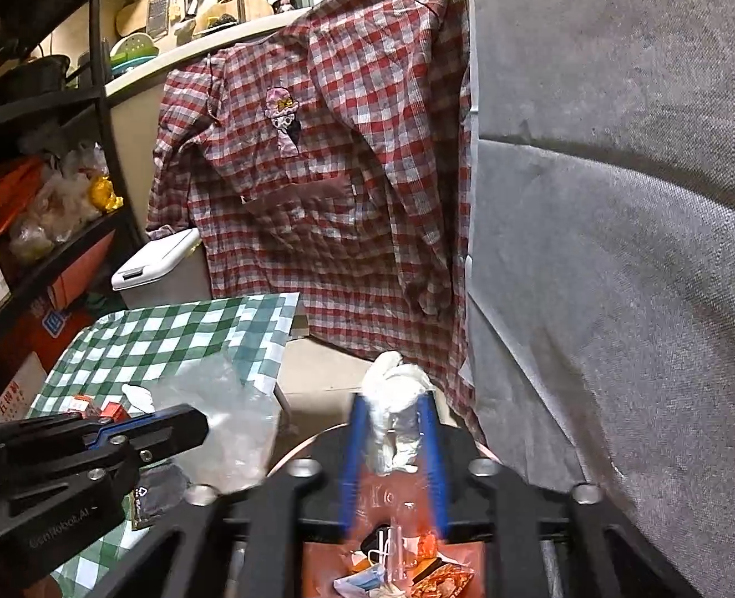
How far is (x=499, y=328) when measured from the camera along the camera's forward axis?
332 mm

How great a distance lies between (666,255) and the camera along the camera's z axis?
10.3 centimetres

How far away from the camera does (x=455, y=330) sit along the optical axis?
0.558 metres

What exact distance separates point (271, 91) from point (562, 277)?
64.1cm

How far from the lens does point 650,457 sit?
0.352 ft

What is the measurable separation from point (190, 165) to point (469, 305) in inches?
28.35

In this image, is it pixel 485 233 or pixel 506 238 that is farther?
pixel 485 233

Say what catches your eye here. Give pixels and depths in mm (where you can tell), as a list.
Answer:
- dark shelf rack (31, 123)
- white lidded bin (155, 267): 640 mm
- pale ledge (191, 51)

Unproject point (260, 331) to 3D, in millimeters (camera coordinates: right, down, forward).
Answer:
(-145, 42, 442)

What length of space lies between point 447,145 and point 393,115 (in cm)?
8.2

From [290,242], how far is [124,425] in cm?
70.2

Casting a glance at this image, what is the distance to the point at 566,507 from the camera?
60mm

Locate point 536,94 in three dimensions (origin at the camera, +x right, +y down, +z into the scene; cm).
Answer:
(11.9, -15.2, 19.4)

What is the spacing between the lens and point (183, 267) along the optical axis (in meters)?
0.734

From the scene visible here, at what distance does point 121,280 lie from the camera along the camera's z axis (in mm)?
635

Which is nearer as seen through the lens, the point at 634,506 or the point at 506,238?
the point at 634,506

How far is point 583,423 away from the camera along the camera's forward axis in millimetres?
178

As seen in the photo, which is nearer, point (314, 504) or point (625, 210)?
point (314, 504)
